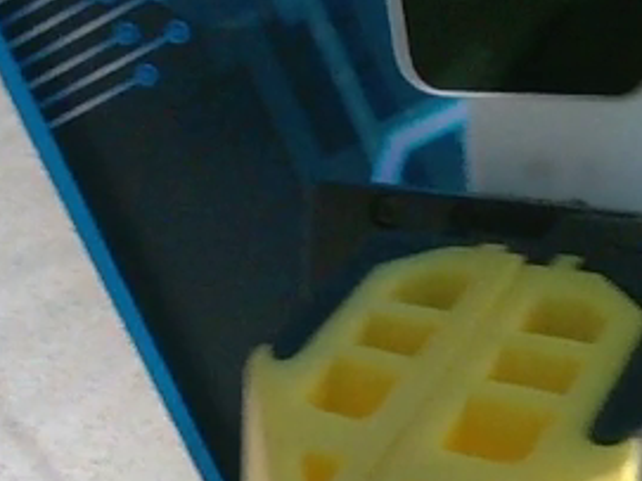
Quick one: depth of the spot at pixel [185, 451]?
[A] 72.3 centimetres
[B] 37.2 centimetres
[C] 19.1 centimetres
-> A
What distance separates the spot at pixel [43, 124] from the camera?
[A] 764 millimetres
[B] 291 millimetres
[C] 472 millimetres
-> A
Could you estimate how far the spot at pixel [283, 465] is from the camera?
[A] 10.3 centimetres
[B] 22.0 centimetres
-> A
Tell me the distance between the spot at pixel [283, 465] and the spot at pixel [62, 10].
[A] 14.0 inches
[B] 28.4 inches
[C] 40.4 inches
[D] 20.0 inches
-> B
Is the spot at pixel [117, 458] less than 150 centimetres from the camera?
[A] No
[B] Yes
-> B
